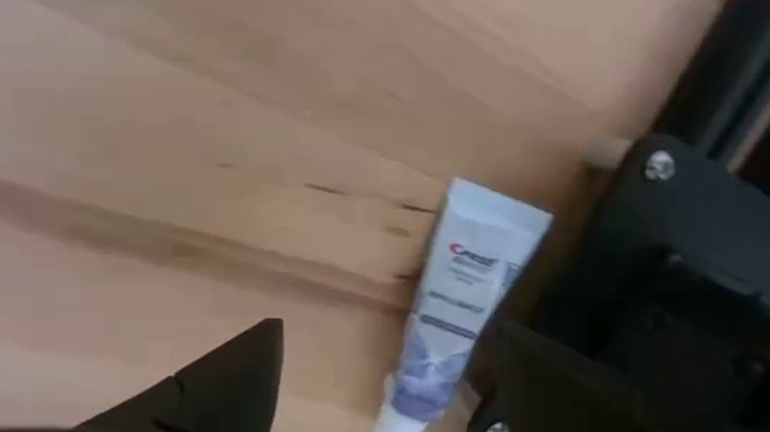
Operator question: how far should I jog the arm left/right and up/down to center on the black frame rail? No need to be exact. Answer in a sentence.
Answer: Shift 0.12 m to the right and 0.06 m up.
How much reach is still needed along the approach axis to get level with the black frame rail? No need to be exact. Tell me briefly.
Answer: Approx. 0.08 m.
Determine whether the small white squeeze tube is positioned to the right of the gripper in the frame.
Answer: Yes.
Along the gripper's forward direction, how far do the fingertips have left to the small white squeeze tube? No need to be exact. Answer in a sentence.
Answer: That'd be 0.05 m.
